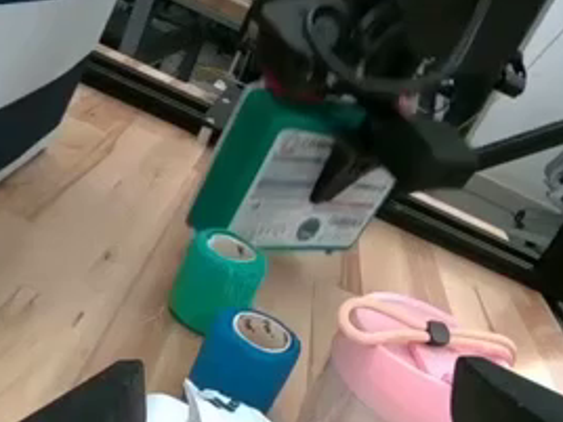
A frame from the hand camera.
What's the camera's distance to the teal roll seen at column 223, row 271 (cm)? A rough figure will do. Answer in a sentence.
The range from the camera to the teal roll seen at column 223, row 271 is 40 cm.
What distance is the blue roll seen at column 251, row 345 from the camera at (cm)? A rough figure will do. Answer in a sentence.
From the lens, the blue roll seen at column 251, row 345 is about 33 cm away.
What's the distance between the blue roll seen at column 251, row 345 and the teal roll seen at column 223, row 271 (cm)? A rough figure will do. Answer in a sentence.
The 3D distance between the blue roll seen at column 251, row 345 and the teal roll seen at column 223, row 271 comes to 8 cm.
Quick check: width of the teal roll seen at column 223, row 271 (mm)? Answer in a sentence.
The estimated width of the teal roll seen at column 223, row 271 is 46 mm.
